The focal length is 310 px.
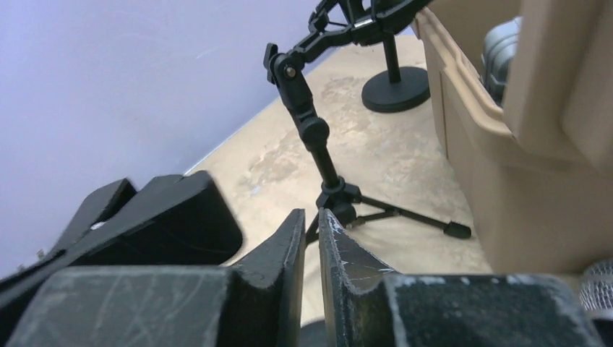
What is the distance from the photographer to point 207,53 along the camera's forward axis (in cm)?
54.9

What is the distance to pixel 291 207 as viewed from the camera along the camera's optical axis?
1.275 ft

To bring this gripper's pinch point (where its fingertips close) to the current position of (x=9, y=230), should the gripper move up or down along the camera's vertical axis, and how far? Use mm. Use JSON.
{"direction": "down", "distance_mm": 49}

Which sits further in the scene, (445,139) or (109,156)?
(109,156)

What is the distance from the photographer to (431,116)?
424mm

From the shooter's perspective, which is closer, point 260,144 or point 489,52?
point 489,52

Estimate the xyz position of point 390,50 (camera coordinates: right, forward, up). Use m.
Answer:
(0.110, 0.440, 0.180)

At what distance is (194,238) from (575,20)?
113 millimetres

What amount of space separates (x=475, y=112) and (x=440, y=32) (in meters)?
0.09

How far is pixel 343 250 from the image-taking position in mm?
109

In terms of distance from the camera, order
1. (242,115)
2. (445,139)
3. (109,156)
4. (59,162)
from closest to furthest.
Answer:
(445,139), (59,162), (109,156), (242,115)

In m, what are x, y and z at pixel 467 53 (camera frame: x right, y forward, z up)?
(0.155, 0.312, 0.124)

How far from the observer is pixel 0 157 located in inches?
16.07

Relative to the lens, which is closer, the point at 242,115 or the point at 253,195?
the point at 253,195

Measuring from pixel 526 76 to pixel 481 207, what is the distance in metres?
0.17

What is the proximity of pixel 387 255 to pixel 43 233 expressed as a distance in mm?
505

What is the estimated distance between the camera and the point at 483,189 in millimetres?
216

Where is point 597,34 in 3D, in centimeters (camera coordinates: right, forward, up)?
(6.3, 6.9, 3.2)

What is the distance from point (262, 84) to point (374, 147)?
0.33 meters

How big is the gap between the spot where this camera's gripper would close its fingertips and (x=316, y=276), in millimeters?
177

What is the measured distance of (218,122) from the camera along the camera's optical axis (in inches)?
23.65

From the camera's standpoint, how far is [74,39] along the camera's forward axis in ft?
1.38

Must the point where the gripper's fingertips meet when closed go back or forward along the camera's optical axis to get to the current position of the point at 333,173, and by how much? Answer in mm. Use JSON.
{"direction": "forward", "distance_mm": 128}

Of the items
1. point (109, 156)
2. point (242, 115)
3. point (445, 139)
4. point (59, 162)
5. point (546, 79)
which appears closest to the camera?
point (546, 79)

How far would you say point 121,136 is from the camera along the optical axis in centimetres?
49.6

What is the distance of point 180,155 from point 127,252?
51.9cm

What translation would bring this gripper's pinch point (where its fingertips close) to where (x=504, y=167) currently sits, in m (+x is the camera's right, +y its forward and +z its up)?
(0.101, 0.012, 0.032)
